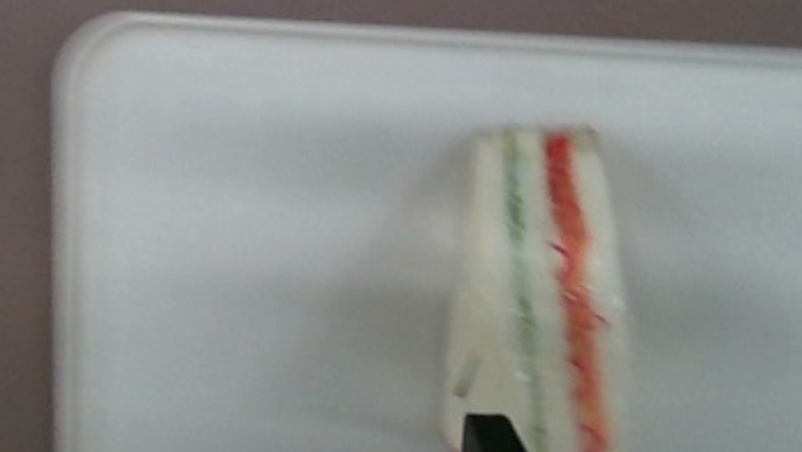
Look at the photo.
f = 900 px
is the tray located at (x=265, y=239) more right than the gripper fingers Answer: yes
In the approach direction, what's the distance between the fingertips and the tray located at (x=265, y=239)? Answer: About 8.8 inches along the axis.
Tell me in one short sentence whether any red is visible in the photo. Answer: Yes, there is a red stripe visible.
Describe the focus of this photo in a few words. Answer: Soft and somewhat blurry.
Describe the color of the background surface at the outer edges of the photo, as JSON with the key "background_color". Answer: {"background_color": "brownish-gray"}
